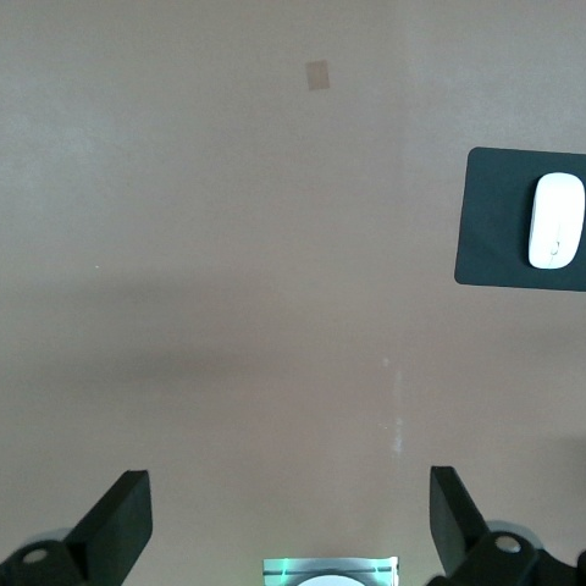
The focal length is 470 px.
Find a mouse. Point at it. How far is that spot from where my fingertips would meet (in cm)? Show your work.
Where the fingertips would meet: at (292, 477), depth ≈ 16.4 cm
Mouse: at (558, 202), depth ≈ 54.0 cm
Ahead = object depth - fingertip depth = 54.0 - 16.4 = 37.6 cm
Right of the fingertips ≈ 28.2 cm
Down from the fingertips ≈ -17.3 cm
Total distance = √(ahead² + right² + down²) = √(37.6² + 28.2² + (-17.3)²) = 50.1 cm
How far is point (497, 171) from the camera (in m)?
0.553
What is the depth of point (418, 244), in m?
0.571
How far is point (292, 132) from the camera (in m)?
0.542
